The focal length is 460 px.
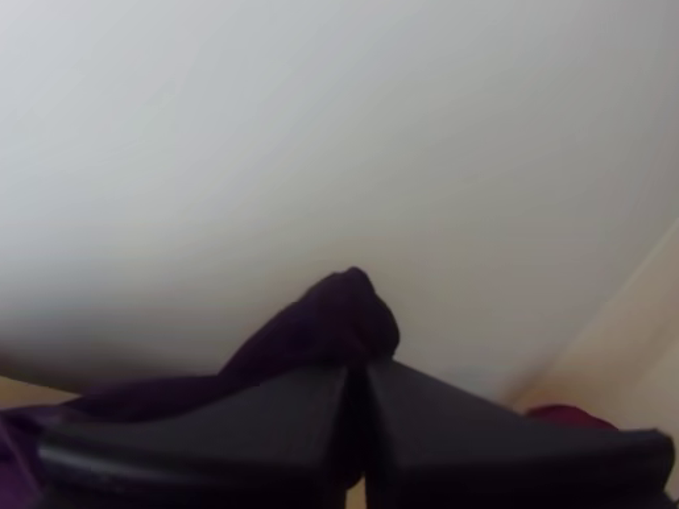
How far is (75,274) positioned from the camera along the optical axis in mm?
480

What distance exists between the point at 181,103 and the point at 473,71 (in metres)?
0.332

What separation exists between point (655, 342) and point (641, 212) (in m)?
0.910

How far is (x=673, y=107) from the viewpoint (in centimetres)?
65.2

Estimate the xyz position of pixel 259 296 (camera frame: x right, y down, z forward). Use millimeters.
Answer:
(-106, 55, 590)

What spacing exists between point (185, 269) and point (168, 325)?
0.093 meters

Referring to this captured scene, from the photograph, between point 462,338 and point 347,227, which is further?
point 462,338

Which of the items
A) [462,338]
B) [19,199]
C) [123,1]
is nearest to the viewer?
[123,1]

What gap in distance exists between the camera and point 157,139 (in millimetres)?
427

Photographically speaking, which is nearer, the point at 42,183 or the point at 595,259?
the point at 42,183

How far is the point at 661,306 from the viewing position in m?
1.196

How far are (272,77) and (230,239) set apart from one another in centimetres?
19.7

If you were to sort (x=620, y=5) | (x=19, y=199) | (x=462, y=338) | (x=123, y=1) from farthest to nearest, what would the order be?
1. (x=462, y=338)
2. (x=620, y=5)
3. (x=19, y=199)
4. (x=123, y=1)

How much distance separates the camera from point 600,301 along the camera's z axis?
974 mm

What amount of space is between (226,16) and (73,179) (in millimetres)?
231

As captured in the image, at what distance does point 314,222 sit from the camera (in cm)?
55.0

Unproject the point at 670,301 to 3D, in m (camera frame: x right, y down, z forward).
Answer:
(1.090, 0.162, 1.209)

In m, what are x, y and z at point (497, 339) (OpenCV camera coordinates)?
(0.316, 0.172, 0.865)

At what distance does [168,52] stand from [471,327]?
67.0 centimetres

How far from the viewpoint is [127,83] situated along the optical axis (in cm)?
38.3

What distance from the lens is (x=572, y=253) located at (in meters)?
0.791

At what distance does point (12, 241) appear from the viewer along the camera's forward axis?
1.404ft

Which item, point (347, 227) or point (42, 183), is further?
point (347, 227)
